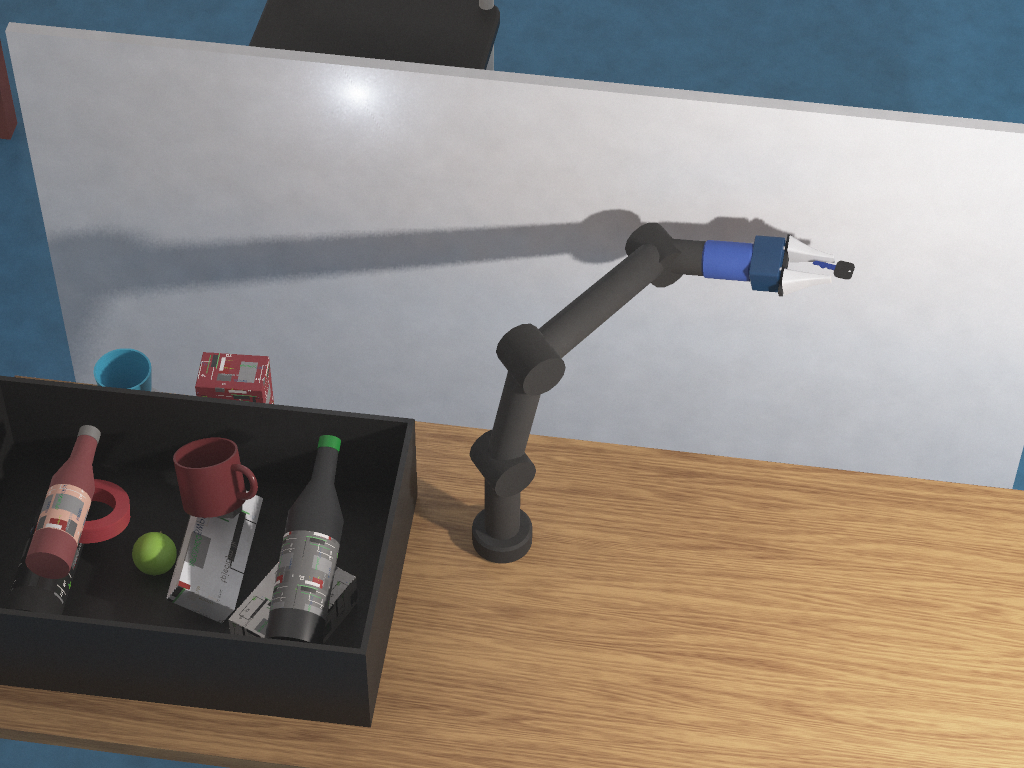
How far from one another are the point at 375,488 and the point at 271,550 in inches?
6.98

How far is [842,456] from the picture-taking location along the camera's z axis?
3.78m

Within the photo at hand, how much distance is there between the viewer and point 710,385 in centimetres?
370.0

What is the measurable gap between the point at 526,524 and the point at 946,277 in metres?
0.72

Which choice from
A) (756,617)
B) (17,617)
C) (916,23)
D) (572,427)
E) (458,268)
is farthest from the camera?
(916,23)

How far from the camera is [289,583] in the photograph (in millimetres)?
3099

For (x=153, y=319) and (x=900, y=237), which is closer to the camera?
(x=900, y=237)

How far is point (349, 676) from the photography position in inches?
119.98

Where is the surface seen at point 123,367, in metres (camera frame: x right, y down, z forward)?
(-0.571, -0.024, 3.452)

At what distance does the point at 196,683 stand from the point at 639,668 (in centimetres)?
59.8

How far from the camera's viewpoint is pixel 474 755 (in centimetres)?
310.5

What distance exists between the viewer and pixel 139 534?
10.959ft

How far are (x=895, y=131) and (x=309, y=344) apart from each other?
1038mm

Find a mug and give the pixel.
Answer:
(212, 477)

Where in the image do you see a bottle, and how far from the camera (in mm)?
[308, 554], 3114 mm

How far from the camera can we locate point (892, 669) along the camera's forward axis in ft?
10.50

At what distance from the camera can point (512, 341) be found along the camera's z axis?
3.06 m

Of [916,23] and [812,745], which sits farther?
[916,23]

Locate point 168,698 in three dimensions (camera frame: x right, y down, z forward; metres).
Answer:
(-0.460, 0.421, 3.144)
